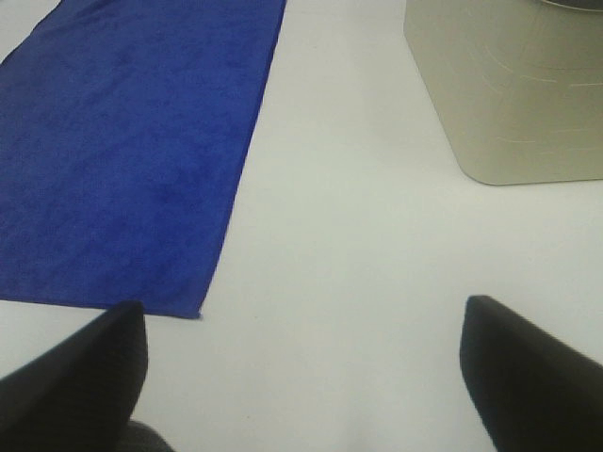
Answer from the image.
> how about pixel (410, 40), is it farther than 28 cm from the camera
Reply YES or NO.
YES
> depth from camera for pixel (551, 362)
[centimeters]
8.5 cm
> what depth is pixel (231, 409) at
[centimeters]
34.8 cm
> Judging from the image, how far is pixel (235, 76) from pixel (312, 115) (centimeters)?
11.6 cm
